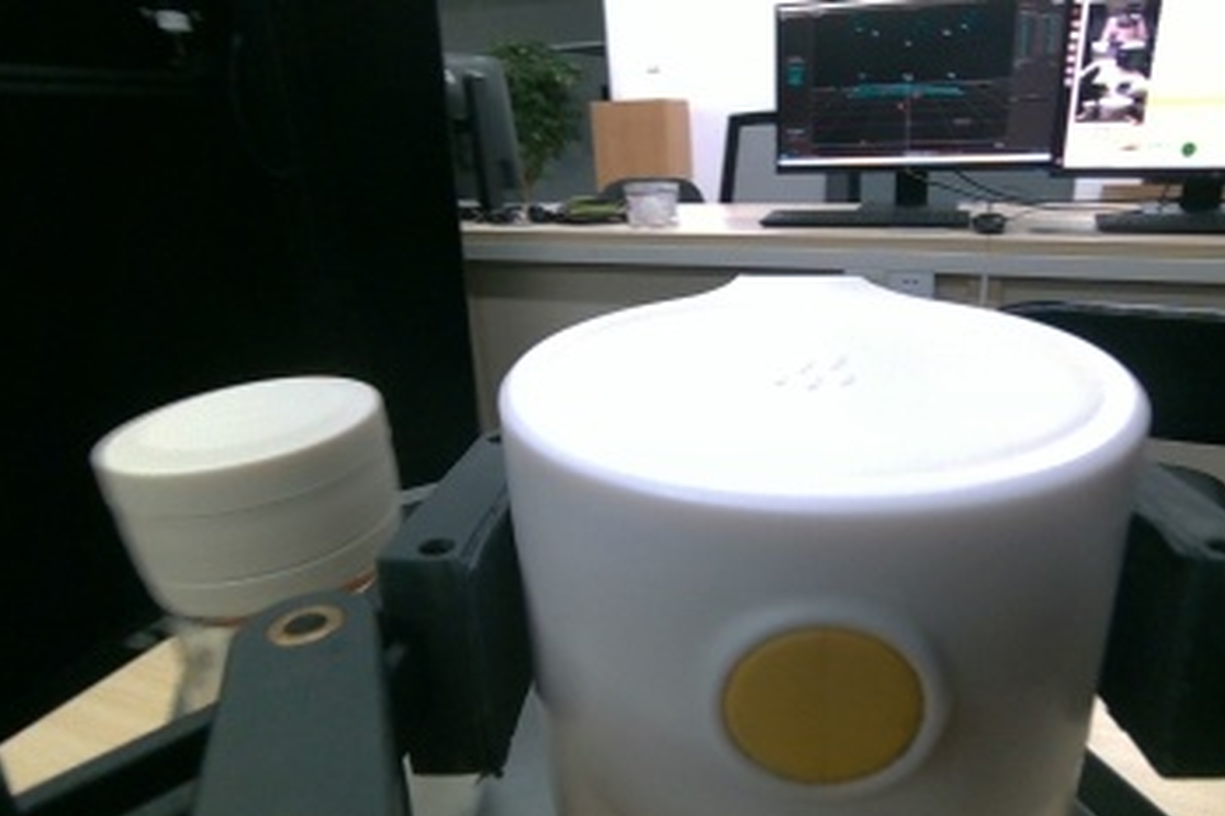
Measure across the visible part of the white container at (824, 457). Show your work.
Actual size ≈ 5.5 cm
Edges: (523, 558), (1118, 558)
Apparent size = 1118 − 523 = 595 px
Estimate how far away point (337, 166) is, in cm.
143.2
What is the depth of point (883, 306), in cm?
9.8
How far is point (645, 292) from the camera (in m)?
1.671
